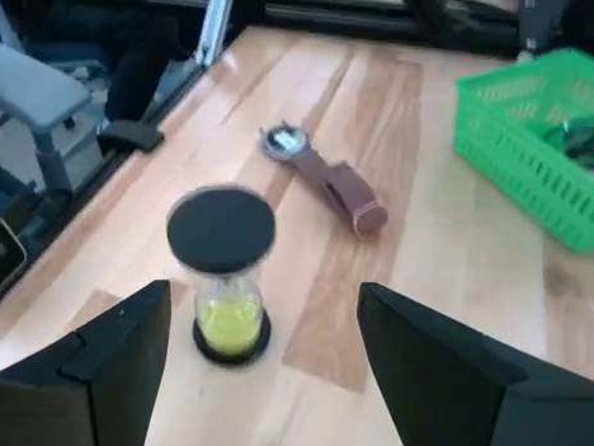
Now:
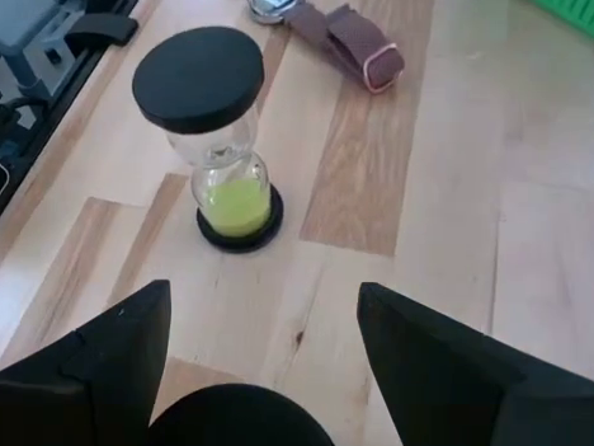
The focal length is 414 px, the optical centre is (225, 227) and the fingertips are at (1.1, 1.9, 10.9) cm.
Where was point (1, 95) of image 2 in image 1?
[35, 185]
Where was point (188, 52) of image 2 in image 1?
[216, 208]
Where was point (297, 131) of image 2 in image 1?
[291, 262]
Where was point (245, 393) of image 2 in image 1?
out of view
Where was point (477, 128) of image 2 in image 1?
[444, 286]
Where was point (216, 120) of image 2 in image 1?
[231, 269]
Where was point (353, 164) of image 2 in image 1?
[336, 301]
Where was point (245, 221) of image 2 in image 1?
[236, 342]
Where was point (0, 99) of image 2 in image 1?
[34, 188]
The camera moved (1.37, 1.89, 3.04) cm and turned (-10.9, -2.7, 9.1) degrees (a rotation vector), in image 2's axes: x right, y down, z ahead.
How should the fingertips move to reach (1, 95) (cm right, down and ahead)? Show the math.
Match in image 1: (35, 185)
Lens distortion: small
Corrected for the turn = (35, 185) rotated by (10.9, 2.7, -9.1) degrees = (42, 135)
Shift in x = 42 - 1 = 41 px
Pixels from centre = 42 - 225 = -183 px
Depth = (focal length × move right - pixels from centre × move ahead) / shift = (414 × 1.37 - (-183) × 3.04) / 41 = (567.18 - (-556.32)) / 41 = 1123.5 / 41 = 27.4 cm
Right of the camera = (x - centre x) × depth / focal length = (1 - 225) × 27.4 / 414 = -14.8 cm
Down from the camera = (y - centre y) × depth / focal length = (95 - 227) × 27.4 / 414 = -8.7 cm
From the fingertips = (right, down, depth) - fingertips = (-14.8, -8.7, 27.4) - (1.1, 1.9, 10.9) = (-15.9, -10.6, 16.5) cm
Between the fingers? no
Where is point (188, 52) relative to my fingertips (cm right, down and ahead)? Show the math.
Match in image 1: (216, 208)
Lens distortion: small
Corrected for the turn = (216, 208) rotated by (10.9, 2.7, -9.1) degrees = (226, 128)
Shift in y = 128 - 52 = 76 px
Pixels from centre = 128 - 227 = -99 px
Depth = (focal length × move down - pixels from centre × move ahead) / shift = (414 × 1.89 - (-99) × 3.04) / 76 = (782.46 - (-300.96)) / 76 = 1083.42 / 76 = 14.3 cm
Right of the camera = (x - centre x) × depth / focal length = (188 - 225) × 14.3 / 414 = -1.3 cm
Down from the camera = (y - centre y) × depth / focal length = (52 - 227) × 14.3 / 414 = -6.0 cm
From the fingertips = (right, down, depth) - fingertips = (-1.3, -6.0, 14.3) - (1.1, 1.9, 10.9) = (-2.4, -7.9, 3.4) cm
Between the fingers? no
